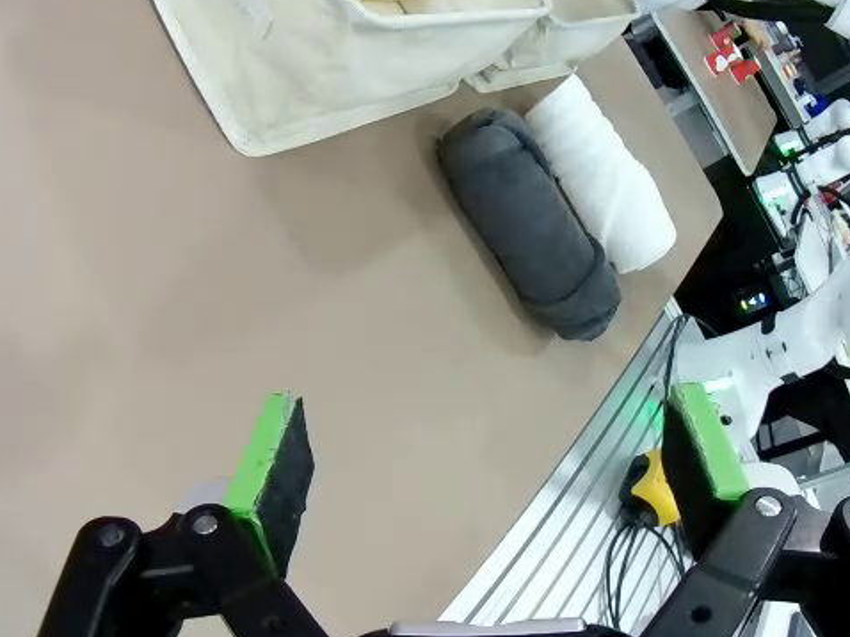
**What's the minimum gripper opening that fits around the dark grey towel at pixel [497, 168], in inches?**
Close to 3 inches.

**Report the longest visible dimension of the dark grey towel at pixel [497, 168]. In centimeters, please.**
Maybe 21 centimeters.

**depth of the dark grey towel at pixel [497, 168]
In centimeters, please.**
The camera is 51 centimeters from the dark grey towel at pixel [497, 168].

